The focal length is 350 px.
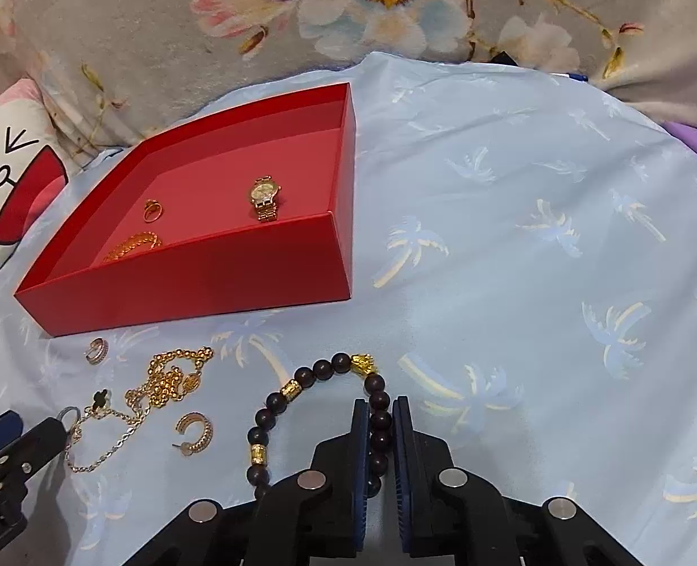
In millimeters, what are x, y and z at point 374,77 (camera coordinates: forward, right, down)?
(372, 25, -249)

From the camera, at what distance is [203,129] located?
332 mm

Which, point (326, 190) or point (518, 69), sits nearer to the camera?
point (326, 190)

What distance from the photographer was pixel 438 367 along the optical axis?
13.5 cm

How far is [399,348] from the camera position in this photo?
0.14m

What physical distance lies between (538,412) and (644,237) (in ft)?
0.52

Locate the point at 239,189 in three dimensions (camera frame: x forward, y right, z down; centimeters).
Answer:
(27.8, -9.1, -7.9)

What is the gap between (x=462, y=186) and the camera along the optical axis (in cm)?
22.9

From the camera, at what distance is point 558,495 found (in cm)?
8.7

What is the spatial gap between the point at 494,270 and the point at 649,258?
0.362ft

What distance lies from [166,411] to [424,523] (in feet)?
0.43

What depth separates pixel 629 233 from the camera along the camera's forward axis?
17.4 centimetres

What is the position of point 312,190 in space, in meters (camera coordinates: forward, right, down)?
(0.251, -0.026, -0.068)

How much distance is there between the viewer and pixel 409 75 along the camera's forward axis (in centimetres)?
36.4

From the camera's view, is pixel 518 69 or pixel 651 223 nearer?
pixel 651 223

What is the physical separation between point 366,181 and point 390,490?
8.00 inches

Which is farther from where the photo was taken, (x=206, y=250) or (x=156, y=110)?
(x=156, y=110)

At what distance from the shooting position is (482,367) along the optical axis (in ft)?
0.43

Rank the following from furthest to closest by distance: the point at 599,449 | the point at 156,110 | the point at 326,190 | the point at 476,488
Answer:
the point at 156,110 > the point at 326,190 > the point at 599,449 > the point at 476,488

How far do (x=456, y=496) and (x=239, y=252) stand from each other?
12.5cm

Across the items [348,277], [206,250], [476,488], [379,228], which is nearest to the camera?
[476,488]

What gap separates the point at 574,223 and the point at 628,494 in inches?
6.28

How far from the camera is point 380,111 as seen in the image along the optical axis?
0.33 meters
